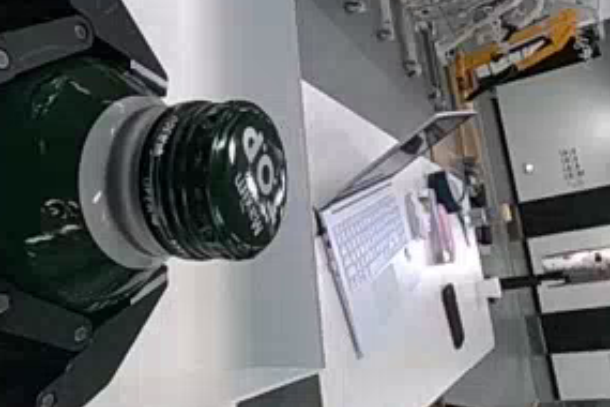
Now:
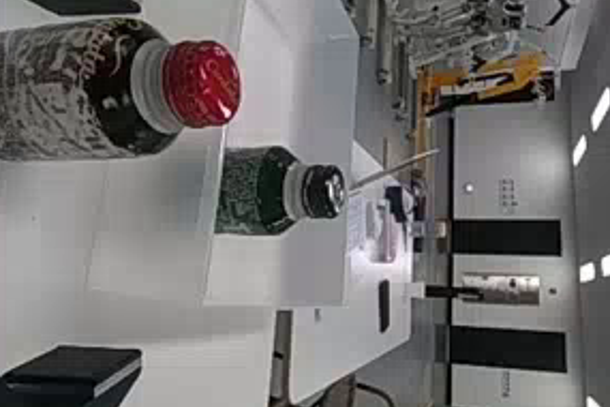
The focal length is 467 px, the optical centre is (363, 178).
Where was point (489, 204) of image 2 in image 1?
[554, 180]
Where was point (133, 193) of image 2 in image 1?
out of view
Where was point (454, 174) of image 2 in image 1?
[510, 156]
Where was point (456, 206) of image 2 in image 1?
[520, 189]
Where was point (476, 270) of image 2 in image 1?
[555, 252]
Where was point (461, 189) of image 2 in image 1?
[520, 170]
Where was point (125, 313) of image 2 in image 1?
out of view
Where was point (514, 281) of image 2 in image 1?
[599, 255]
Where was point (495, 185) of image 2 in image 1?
[556, 158]
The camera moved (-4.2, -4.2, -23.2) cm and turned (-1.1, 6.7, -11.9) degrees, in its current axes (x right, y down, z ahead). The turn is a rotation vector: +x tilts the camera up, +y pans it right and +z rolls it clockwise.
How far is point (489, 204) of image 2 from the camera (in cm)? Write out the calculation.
Match in image 1: (554, 180)
Lens distortion: small
With the camera's turn undone = (554, 180) rotated by (1.1, -6.7, 11.9) degrees = (490, 203)
Disparity in x = 490 − 489 = 1 px, too small to triangulate
Estimated depth ≈ 707.5 cm
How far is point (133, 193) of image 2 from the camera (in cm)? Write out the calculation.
Match in image 1: out of view, so can't triangulate
Estimated depth ≈ 28.5 cm
